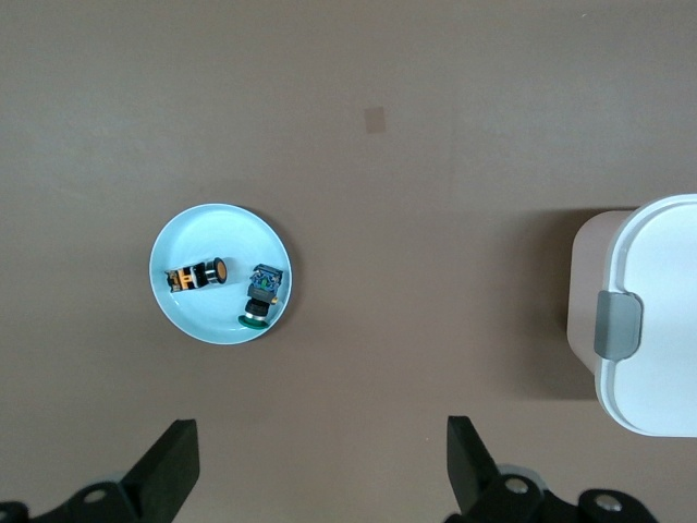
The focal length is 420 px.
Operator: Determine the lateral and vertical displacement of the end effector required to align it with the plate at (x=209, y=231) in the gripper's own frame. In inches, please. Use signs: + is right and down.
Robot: (-6.9, -2.9)
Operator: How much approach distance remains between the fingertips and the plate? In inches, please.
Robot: 15.3
